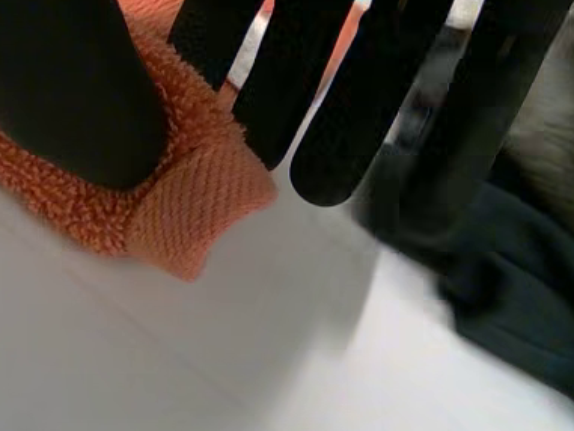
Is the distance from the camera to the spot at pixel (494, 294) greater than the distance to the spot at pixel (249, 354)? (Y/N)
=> Y
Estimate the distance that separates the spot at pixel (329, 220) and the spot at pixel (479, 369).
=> 62 mm
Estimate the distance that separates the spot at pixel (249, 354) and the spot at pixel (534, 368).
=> 100 mm
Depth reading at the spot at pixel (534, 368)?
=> 184 mm
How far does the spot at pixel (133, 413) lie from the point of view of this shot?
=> 107 mm
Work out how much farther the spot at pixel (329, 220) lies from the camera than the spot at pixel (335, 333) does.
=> 32 mm
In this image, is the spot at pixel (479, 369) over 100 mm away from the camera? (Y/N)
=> Y
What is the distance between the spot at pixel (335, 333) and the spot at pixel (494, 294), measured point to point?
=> 50 mm
